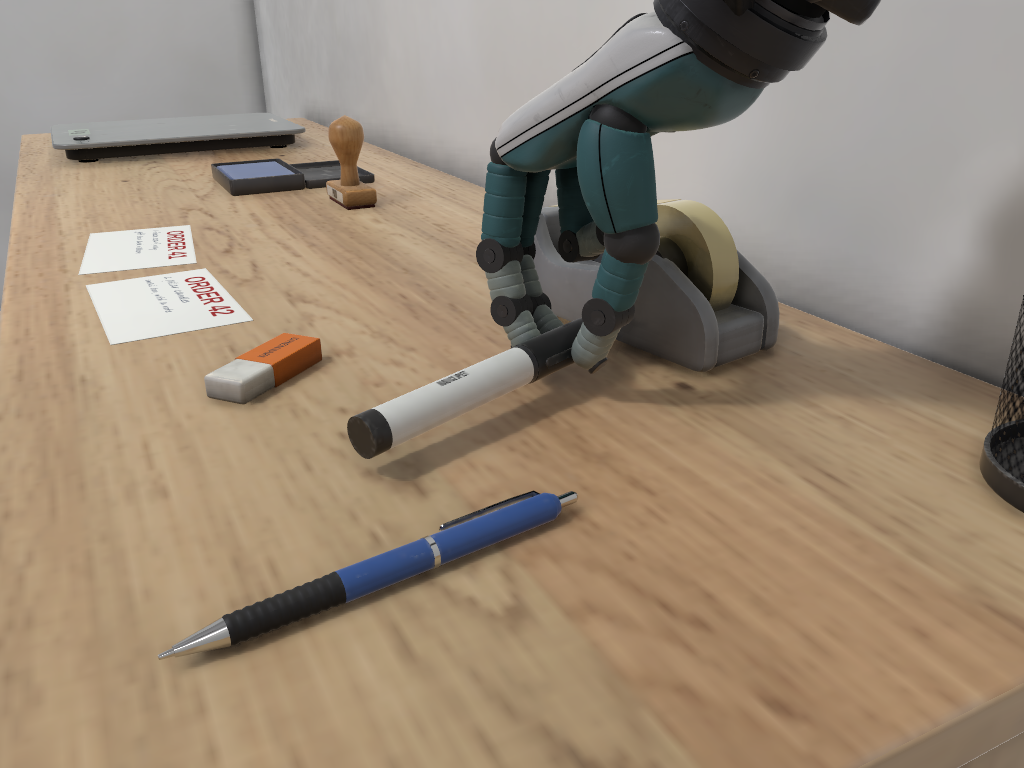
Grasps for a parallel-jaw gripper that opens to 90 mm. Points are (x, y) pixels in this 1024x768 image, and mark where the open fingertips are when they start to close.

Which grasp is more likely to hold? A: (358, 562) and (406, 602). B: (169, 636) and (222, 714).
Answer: A

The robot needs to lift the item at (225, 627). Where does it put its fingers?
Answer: [[375, 552], [422, 600]]

